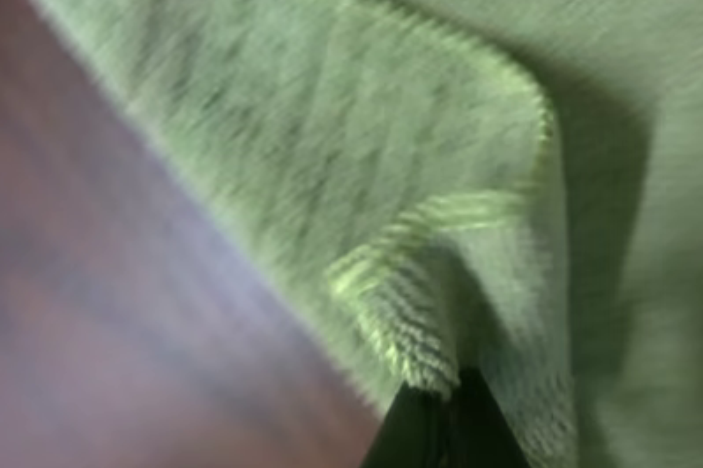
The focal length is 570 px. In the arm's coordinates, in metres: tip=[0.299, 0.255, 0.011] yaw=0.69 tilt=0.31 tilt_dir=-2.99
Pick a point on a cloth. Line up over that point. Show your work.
Cloth: at (587, 148)
Spot straight below the gripper: (461, 355)
Gap right in the picture ≈ 0.021 m
Gap up in the picture ≈ 0.041 m
Picture right, in the arm's axes = (cos(yaw), sin(yaw)) = (cos(0.69), sin(0.69)) = (0.771, 0.637)
Picture up, in the arm's axes = (-sin(yaw), cos(yaw)) = (-0.637, 0.771)
Move = gap right · picture right + gap up · picture up = 0.021 · (0.771, 0.637) + 0.041 · (-0.637, 0.771) = (-0.010, 0.045) m
Goal = tip + move = (0.299, 0.255) + (-0.010, 0.045) = (0.289, 0.300) m
Length of the move = √((-0.010)² + 0.045²) = 0.046 m
Already lined up (within 0.02 m)? 0.046 ≥ 0.02, so no
